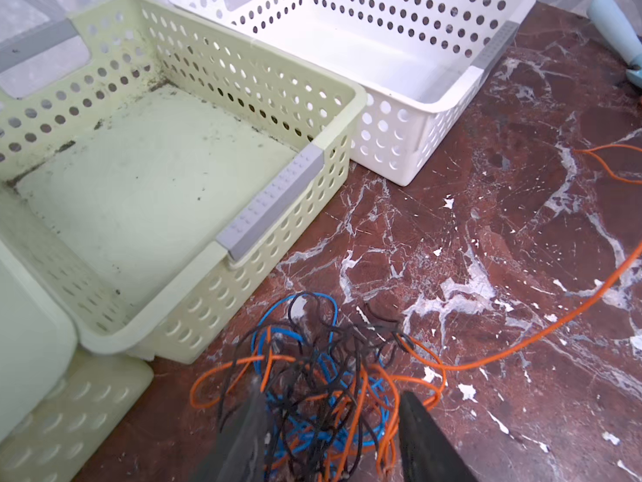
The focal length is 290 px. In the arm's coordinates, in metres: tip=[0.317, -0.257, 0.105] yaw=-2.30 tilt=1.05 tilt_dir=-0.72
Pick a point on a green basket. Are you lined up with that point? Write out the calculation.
Green basket: pixel (182, 147)
Going straight down, the gripper lands at: (335, 424)
Error right in the image: about -0.154 m
Error up in the image: about 0.226 m
Image right, in the arm's axes = (cos(yaw), sin(yaw)) = (cos(-2.30), sin(-2.30)) = (-0.666, -0.746)
Image up, in the arm's axes = (-sin(yaw), cos(yaw)) = (0.746, -0.666)
Move = error right * image right + error up * image up = -0.154 * (-0.666, -0.746) + 0.226 * (0.746, -0.666) = (0.271, -0.036) m
Goal = tip + move = (0.317, -0.257) + (0.271, -0.036) = (0.588, -0.293) m
Distance to move = sqrt(0.271^2 + (-0.036)^2) = 0.273 m
Lined up (within 0.02 m)? 0.273 >= 0.02, so no
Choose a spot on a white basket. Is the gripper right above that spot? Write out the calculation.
White basket: pixel (404, 37)
Going straight down, the gripper lands at: (335, 424)
Error right in the image: about 0.089 m
Error up in the image: about 0.391 m
Image right, in the arm's axes = (cos(yaw), sin(yaw)) = (cos(-2.30), sin(-2.30)) = (-0.666, -0.746)
Image up, in the arm's axes = (-sin(yaw), cos(yaw)) = (0.746, -0.666)
Move = error right * image right + error up * image up = 0.089 * (-0.666, -0.746) + 0.391 * (0.746, -0.666) = (0.232, -0.327) m
Goal = tip + move = (0.317, -0.257) + (0.232, -0.327) = (0.549, -0.584) m
Distance to move = sqrt(0.232^2 + (-0.327)^2) = 0.401 m
Lined up (within 0.02 m)? 0.401 >= 0.02, so no
